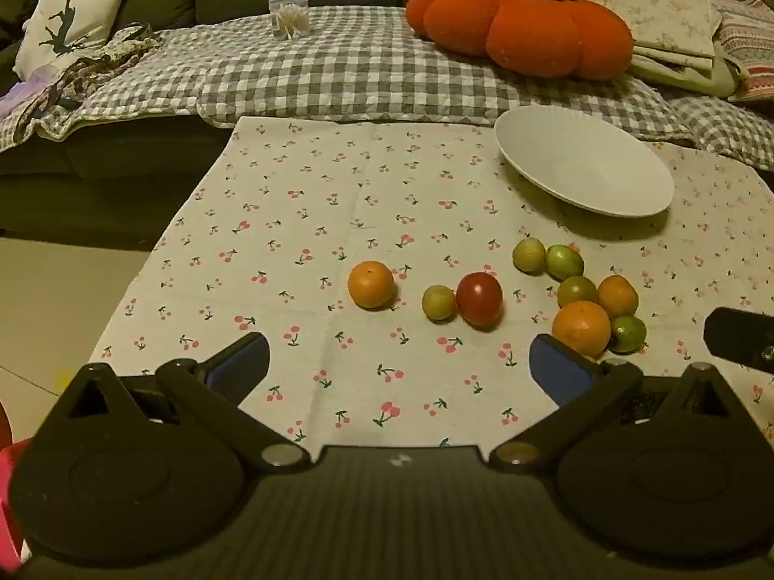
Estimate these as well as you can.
Gust hitting the bigger orange at 581,328 on its outward-facing side: would it move left or right in the photo? Return JSON.
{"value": "left"}
To move the empty white plate at 585,161 closer to the middle of the picture, which way would it have to go, right or left? Return JSON.
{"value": "left"}
In a horizontally flipped copy of this photo, which side would the bigger orange at 581,328 be on compared with the yellow-green fruit at 438,302, left or right? Return JSON.
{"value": "left"}
Suppose someone pokes the orange pumpkin cushion at 523,24 so it slides right in the picture; does it go away from the centre or toward the centre of the frame? Return JSON.
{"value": "away from the centre"}
